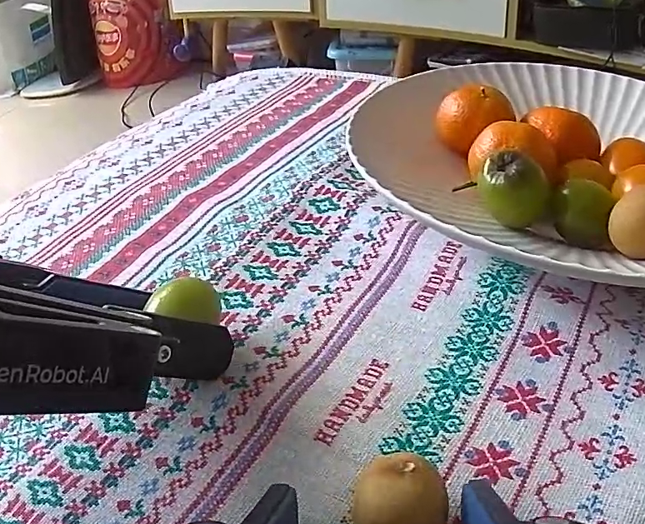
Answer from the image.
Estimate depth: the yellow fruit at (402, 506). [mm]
105
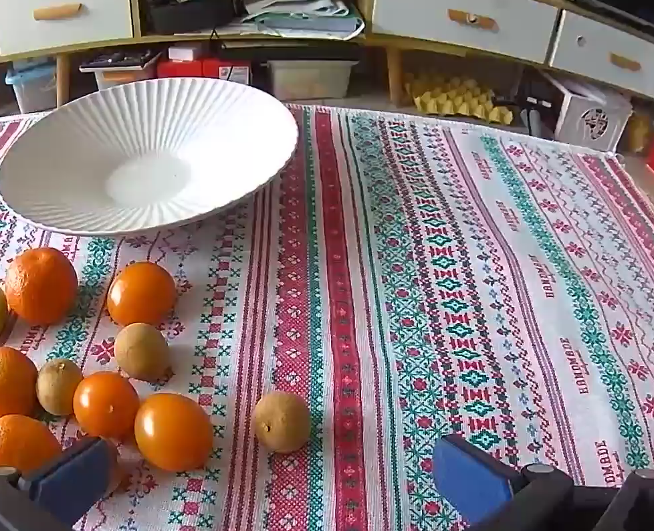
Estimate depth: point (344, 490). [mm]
151
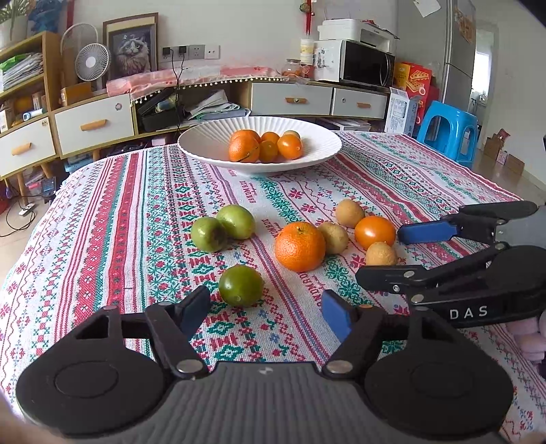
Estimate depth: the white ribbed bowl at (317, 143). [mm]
276
